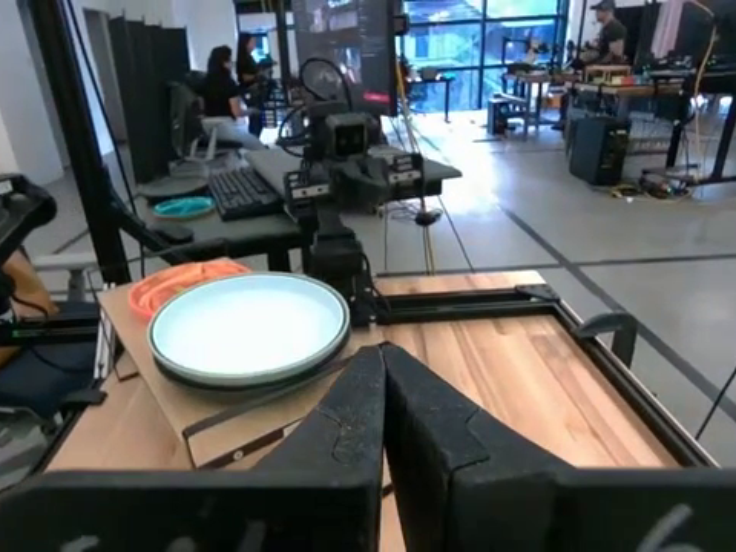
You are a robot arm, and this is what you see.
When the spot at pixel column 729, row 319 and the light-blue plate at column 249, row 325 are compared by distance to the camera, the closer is the light-blue plate at column 249, row 325.
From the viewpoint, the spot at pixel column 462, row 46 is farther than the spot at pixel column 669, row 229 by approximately 2.00m.
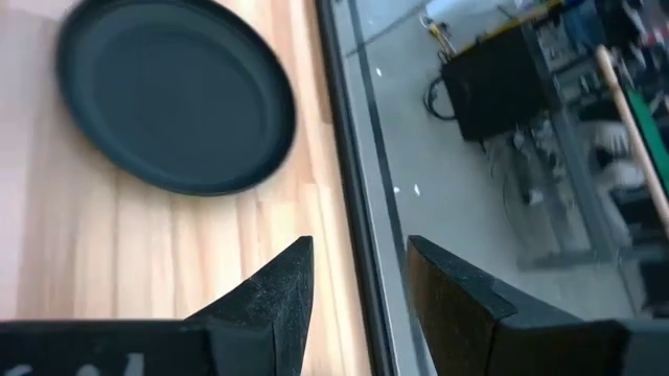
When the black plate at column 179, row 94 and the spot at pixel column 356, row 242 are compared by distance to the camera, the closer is the black plate at column 179, row 94.
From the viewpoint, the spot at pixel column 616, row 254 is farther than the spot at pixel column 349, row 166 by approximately 1.64m.
